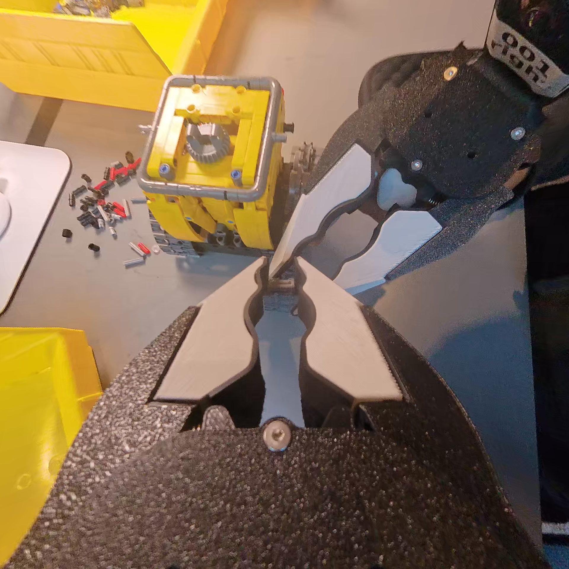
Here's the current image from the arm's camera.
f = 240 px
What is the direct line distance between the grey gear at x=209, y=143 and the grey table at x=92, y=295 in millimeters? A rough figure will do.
219
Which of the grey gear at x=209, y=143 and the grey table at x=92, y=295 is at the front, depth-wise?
grey gear
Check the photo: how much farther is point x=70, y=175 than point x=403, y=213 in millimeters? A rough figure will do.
167
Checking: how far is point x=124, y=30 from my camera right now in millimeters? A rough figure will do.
213
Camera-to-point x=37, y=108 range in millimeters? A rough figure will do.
331
